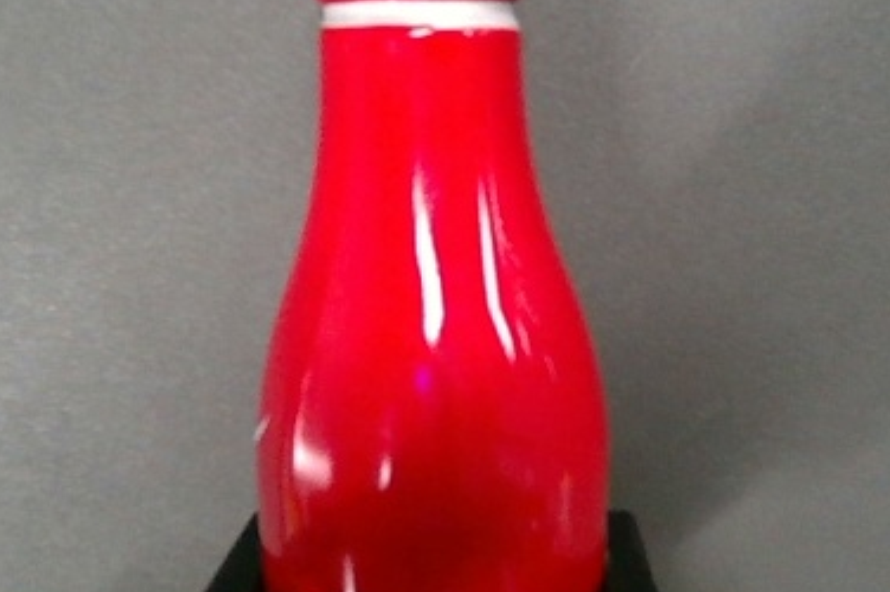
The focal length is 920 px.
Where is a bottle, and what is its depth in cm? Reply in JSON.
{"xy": [434, 455], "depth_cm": 10.2}
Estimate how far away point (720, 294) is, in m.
0.16
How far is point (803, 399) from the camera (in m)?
0.16
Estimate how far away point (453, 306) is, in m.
0.10
